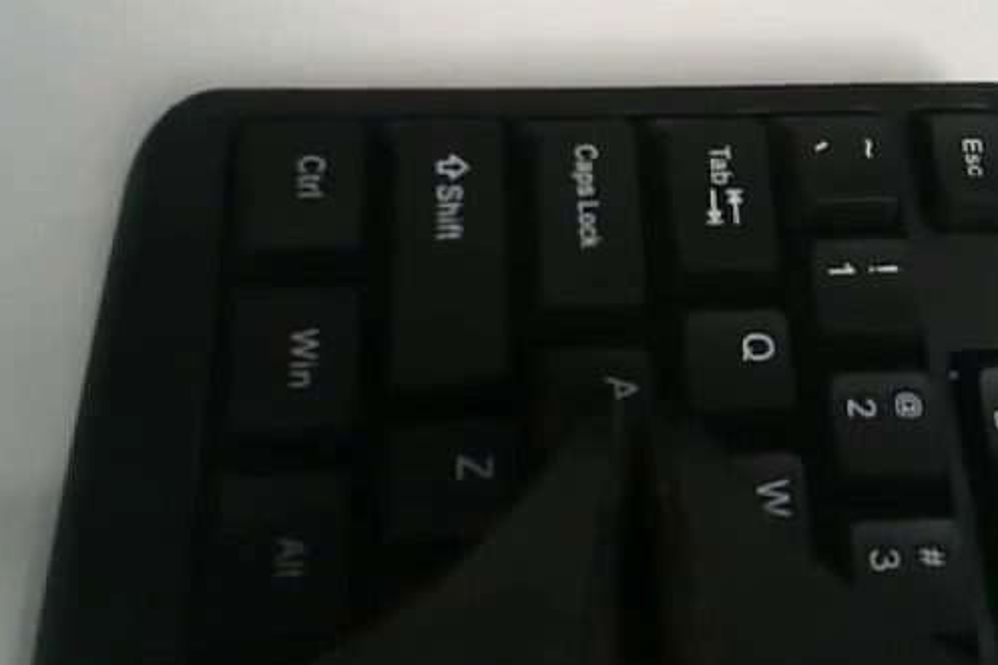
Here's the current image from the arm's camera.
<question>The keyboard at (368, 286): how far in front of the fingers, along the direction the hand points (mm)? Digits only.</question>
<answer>20</answer>
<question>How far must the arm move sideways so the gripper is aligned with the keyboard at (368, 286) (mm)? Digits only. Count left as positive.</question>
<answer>35</answer>
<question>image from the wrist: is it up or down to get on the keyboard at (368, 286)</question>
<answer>up</answer>
